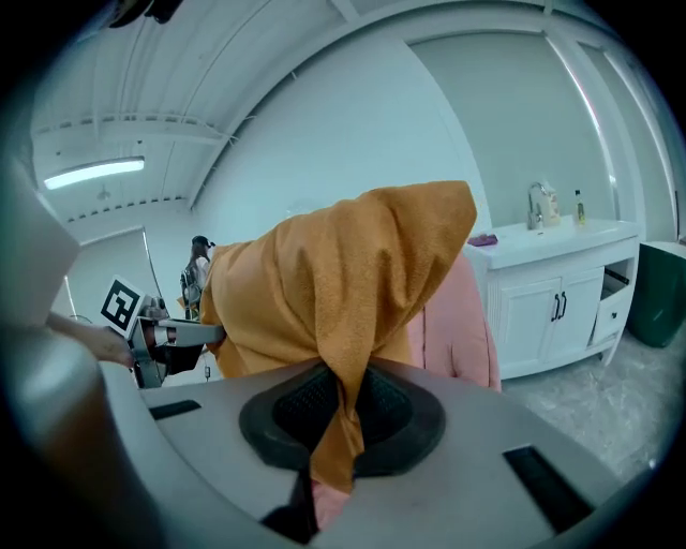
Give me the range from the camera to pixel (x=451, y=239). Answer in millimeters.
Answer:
Pixel (x=451, y=239) sits about 90 mm away.
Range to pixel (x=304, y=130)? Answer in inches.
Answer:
Around 43 in.
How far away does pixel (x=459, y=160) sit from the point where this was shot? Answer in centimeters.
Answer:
The depth is 73 cm.
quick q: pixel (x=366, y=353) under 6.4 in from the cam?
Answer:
Yes.
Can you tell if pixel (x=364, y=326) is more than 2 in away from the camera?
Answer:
Yes.
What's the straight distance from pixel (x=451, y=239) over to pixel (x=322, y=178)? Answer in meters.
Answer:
Estimated: 1.33 m.
